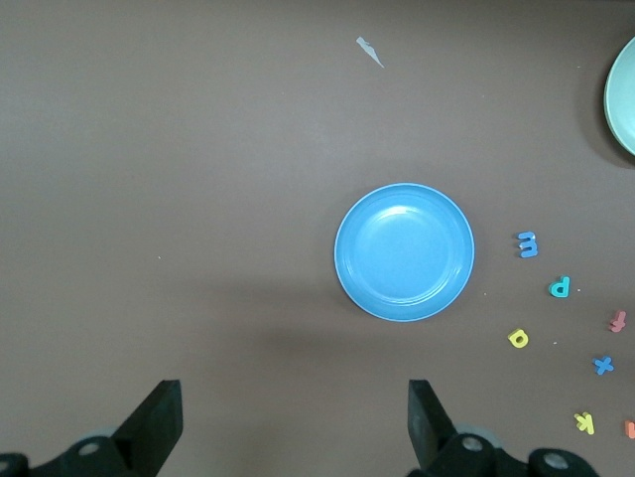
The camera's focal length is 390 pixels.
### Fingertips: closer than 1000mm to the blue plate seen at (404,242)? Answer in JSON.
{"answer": true}

